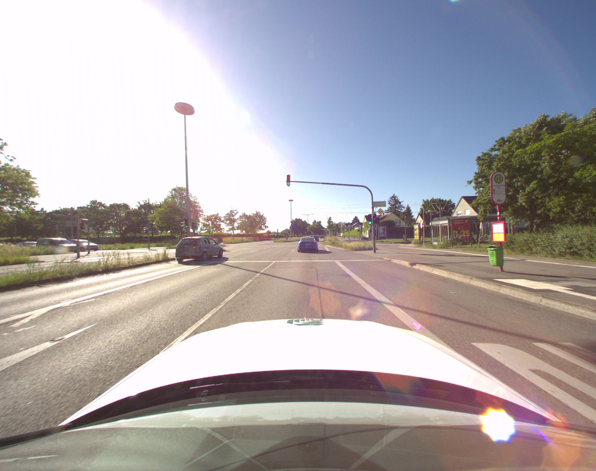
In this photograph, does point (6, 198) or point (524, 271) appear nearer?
point (524, 271)

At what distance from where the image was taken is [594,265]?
848 centimetres

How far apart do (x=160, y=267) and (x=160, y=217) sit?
42.5 metres

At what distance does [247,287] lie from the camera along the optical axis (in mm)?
6469

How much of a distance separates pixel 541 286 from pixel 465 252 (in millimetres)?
11130

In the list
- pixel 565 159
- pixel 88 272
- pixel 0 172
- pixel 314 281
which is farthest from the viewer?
pixel 0 172

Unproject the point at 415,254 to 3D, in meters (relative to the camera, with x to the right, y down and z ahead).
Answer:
(7.59, 1.33, 14.98)

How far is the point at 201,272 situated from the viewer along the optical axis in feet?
30.3

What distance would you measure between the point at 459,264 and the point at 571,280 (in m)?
3.68

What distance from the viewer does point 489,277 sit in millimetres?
6568

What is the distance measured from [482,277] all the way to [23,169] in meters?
41.0

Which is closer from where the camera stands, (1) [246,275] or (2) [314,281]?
(2) [314,281]

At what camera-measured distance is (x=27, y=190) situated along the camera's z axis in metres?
22.1

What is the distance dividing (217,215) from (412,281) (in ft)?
235

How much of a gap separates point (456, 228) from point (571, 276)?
14141 millimetres

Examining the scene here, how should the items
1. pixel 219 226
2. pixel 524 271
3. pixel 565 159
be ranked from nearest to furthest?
pixel 524 271 < pixel 565 159 < pixel 219 226

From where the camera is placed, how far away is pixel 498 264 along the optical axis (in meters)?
9.57

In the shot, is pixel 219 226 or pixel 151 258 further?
pixel 219 226

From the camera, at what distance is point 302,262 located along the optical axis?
12404 mm

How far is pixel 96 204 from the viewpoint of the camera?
2285 inches

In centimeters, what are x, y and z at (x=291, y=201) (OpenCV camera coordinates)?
(-334, -988, 6755)

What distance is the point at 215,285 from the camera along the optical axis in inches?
262

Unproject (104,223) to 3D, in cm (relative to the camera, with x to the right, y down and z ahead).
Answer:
(-5502, -290, 6204)
